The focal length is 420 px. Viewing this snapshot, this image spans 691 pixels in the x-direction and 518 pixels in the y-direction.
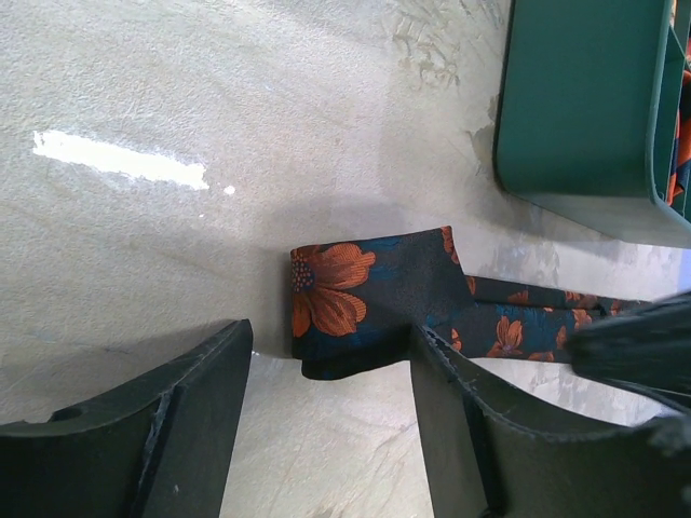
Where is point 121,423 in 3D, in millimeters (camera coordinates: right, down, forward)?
(-37, 25, 66)

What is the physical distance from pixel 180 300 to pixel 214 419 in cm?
4.6

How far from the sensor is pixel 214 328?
146 millimetres

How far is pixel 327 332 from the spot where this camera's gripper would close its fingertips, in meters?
0.008

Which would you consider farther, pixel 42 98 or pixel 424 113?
pixel 424 113

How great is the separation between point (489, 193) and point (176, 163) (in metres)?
0.188

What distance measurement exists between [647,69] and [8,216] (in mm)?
248

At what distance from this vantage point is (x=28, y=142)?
0.351 ft

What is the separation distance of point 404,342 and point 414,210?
83mm

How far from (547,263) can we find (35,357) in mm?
320

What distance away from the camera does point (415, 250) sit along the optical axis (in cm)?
15.3

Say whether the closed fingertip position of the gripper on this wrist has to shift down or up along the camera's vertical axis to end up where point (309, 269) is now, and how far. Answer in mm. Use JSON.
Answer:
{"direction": "up", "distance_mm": 22}

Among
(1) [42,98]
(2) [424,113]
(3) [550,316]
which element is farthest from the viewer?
(3) [550,316]

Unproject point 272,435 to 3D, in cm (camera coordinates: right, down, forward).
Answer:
(-3.2, 6.9, 16.7)

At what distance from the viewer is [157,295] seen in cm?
13.2

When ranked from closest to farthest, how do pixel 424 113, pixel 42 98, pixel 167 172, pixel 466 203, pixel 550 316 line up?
pixel 42 98
pixel 167 172
pixel 424 113
pixel 466 203
pixel 550 316

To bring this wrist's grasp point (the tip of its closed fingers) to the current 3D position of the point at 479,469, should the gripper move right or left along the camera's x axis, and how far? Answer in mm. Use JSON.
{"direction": "right", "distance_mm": 30}

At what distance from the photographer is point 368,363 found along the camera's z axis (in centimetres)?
14.7

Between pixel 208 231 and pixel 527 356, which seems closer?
pixel 208 231

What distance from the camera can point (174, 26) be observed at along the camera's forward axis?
0.420ft

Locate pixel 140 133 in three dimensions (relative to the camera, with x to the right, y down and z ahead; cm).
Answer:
(-6.3, -3.9, 12.5)

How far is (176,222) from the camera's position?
13.4cm

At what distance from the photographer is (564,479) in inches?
1.94

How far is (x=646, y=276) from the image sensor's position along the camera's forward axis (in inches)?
20.77

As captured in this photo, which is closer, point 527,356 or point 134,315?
point 134,315

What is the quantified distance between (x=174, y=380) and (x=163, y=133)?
7.8 cm

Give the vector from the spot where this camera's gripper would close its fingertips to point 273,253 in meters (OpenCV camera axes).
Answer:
(-0.022, -0.028, 0.011)
